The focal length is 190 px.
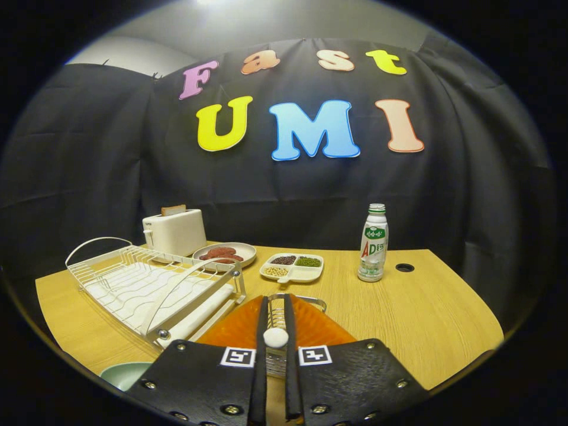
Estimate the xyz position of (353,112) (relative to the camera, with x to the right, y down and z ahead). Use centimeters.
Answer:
(27.7, -46.0, 63.5)

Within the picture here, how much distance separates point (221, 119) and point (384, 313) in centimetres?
96.3

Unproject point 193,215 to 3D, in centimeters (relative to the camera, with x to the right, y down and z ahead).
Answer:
(-30.9, 0.8, 61.6)

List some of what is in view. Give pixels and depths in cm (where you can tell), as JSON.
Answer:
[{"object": "green plate", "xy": [125, 374]}, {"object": "white-tipped spoon", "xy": [276, 338], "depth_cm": 7.9}, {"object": "dish rack", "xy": [155, 284], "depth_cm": 33.5}, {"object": "desk", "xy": [426, 313], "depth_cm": 21.9}]

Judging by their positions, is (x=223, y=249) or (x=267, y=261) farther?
(x=223, y=249)

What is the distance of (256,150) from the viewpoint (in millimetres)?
738

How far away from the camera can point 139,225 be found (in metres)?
0.883

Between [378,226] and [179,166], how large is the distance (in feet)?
2.920

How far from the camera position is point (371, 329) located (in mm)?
220

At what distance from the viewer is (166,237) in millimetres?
491

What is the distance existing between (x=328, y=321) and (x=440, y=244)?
31.95 inches

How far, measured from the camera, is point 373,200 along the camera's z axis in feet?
2.184

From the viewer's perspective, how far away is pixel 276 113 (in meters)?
0.699

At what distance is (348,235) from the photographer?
70.0 centimetres

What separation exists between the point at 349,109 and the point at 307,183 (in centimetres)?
39.6

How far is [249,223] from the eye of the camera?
779mm

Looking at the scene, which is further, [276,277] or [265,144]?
[265,144]

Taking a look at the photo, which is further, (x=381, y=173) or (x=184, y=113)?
(x=184, y=113)
